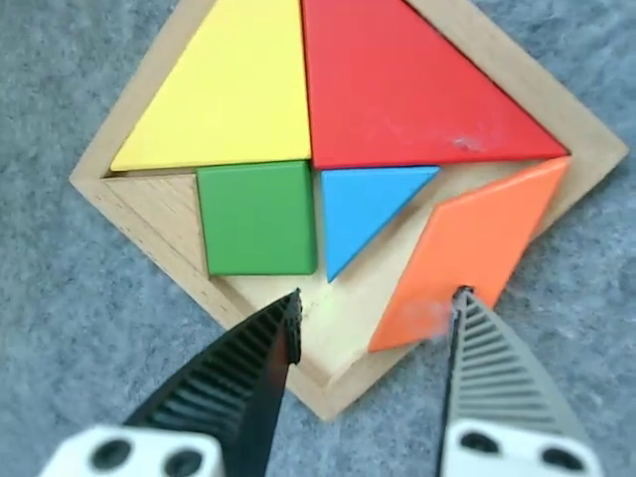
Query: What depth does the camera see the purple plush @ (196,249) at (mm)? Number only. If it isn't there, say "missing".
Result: missing
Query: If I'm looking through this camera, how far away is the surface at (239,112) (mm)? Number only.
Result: 133
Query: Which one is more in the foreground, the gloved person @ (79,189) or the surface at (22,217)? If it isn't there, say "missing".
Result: missing
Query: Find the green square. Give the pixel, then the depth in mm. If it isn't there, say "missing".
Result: (259,220), 139 mm
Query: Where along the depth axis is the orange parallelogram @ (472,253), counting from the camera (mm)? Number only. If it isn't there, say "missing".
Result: 123
